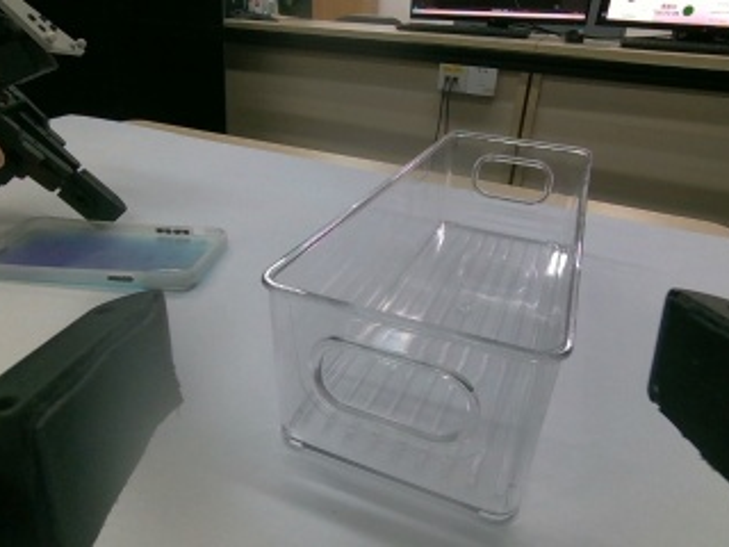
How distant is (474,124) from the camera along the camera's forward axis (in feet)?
4.945

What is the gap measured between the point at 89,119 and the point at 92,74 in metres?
0.536

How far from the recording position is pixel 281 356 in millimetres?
178

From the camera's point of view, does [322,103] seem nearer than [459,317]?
No

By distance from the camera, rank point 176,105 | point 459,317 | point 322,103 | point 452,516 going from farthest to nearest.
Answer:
point 322,103, point 176,105, point 459,317, point 452,516

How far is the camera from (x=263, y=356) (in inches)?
9.64

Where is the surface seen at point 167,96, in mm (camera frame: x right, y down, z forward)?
(-507, -455, 1270)

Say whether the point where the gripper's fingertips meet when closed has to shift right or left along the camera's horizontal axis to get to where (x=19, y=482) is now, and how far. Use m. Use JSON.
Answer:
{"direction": "left", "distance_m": 0.049}

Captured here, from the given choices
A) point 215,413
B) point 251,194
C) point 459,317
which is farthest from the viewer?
point 251,194

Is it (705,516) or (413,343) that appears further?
(705,516)

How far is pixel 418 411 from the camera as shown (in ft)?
0.613

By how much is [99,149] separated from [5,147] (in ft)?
0.813

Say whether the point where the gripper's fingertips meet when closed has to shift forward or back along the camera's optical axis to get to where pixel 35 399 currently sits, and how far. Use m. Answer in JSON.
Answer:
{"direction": "back", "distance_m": 0.054}

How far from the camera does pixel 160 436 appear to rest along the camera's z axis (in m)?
0.200

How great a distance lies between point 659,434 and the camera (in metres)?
0.209

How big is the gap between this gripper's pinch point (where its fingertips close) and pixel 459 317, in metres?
0.172

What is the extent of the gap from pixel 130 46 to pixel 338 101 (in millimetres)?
675

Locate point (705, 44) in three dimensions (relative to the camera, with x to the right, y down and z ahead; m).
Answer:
(0.959, -0.645, 1.378)

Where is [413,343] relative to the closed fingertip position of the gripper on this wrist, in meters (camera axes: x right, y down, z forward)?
(0.006, 0.014, 0.036)

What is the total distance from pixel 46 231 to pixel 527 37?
153.5 cm

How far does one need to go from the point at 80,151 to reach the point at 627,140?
1.367 m

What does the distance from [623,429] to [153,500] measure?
0.620 ft

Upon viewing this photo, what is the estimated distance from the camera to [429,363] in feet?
0.483

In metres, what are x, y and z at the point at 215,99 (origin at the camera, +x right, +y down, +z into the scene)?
(-0.423, -0.495, 1.402)

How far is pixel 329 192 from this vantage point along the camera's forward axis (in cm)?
44.2

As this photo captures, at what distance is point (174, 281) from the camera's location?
0.970 ft
